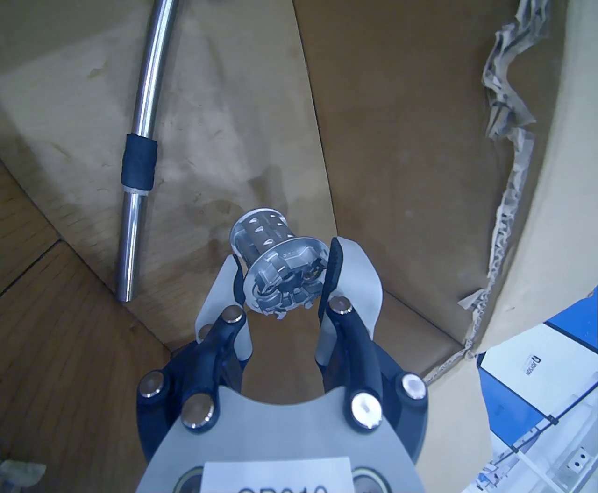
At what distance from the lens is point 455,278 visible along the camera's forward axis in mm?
139

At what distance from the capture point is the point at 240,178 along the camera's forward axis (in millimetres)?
190

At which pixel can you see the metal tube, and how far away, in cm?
[140,141], 13.8 cm

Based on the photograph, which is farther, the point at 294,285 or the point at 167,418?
the point at 294,285

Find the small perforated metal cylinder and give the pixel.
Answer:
(274, 248)

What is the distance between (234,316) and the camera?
8.7cm

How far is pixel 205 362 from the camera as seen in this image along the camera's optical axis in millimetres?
72

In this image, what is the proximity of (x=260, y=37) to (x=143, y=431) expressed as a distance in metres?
0.221

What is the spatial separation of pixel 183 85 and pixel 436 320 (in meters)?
0.250

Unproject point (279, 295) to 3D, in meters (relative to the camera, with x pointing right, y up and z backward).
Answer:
(-0.007, -0.027, -0.121)

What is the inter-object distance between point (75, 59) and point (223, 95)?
0.087 m

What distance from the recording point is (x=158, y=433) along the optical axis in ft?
0.209

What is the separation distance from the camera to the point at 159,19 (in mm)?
115

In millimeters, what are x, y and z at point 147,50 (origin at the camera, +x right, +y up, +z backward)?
(-84, 114, -122)

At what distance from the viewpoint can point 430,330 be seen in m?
0.177

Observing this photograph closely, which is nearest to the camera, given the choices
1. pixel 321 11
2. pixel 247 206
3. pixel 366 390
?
pixel 366 390

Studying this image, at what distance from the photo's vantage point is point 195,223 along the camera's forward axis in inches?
7.50

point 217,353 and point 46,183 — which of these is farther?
point 46,183

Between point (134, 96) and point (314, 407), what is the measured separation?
7.53 inches
